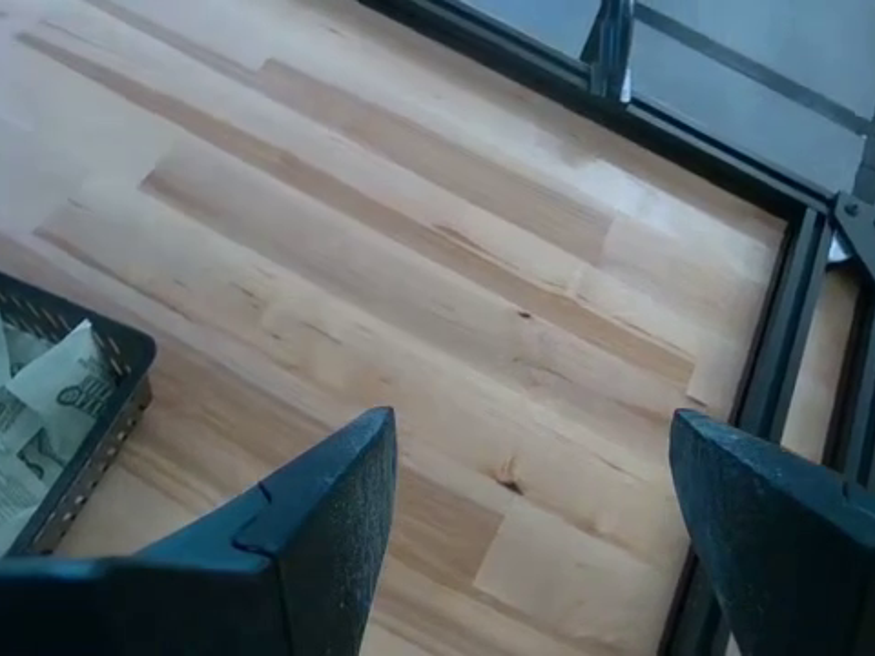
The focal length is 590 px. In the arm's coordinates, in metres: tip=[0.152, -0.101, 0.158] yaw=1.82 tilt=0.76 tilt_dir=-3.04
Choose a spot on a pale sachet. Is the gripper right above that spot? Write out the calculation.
Pale sachet: at (64, 385)
Where the gripper would land: (457, 515)
Offset right in the picture ≈ -0.149 m
Offset up in the picture ≈ 0.037 m
Picture right, in the arm's axes = (cos(yaw), sin(yaw)) = (cos(1.82), sin(1.82)) = (-0.247, 0.969)
Picture up, in the arm's axes = (-sin(yaw), cos(yaw)) = (-0.969, -0.247)
Move = offset right × picture right + offset up × picture up = -0.149 × (-0.247, 0.969) + 0.037 × (-0.969, -0.247) = (0.001, -0.154) m
Goal = tip + move = (0.152, -0.101) + (0.001, -0.154) = (0.153, -0.255) m
Distance to move = √(0.001² + (-0.154)²) = 0.154 m
Lined up (within 0.02 m)? 0.154 ≥ 0.02, so no
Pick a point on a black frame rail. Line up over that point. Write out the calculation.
Black frame rail: at (830, 217)
Where the gripper would land: (457, 515)
Offset right in the picture ≈ 0.220 m
Offset up in the picture ≈ 0.174 m
Picture right, in the arm's axes = (cos(yaw), sin(yaw)) = (cos(1.82), sin(1.82)) = (-0.247, 0.969)
Picture up, in the arm's axes = (-sin(yaw), cos(yaw)) = (-0.969, -0.247)
Move = offset right × picture right + offset up × picture up = 0.220 × (-0.247, 0.969) + 0.174 × (-0.969, -0.247) = (-0.223, 0.170) m
Goal = tip + move = (0.152, -0.101) + (-0.223, 0.170) = (-0.071, 0.069) m
Distance to move = √((-0.223)² + 0.170²) = 0.280 m
Lined up before the move (within 0.02 m)? 0.280 ≥ 0.02, so no
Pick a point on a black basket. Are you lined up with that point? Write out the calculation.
Black basket: at (41, 312)
Where the gripper would land: (457, 515)
Offset right in the picture ≈ -0.170 m
Offset up in the picture ≈ 0.068 m
Picture right, in the arm's axes = (cos(yaw), sin(yaw)) = (cos(1.82), sin(1.82)) = (-0.247, 0.969)
Picture up, in the arm's axes = (-sin(yaw), cos(yaw)) = (-0.969, -0.247)
Move = offset right × picture right + offset up × picture up = -0.170 × (-0.247, 0.969) + 0.068 × (-0.969, -0.247) = (-0.024, -0.182) m
Goal = tip + move = (0.152, -0.101) + (-0.024, -0.182) = (0.128, -0.283) m
Distance to move = √((-0.024)² + (-0.182)²) = 0.184 m
Lined up (within 0.02 m)? 0.184 ≥ 0.02, so no
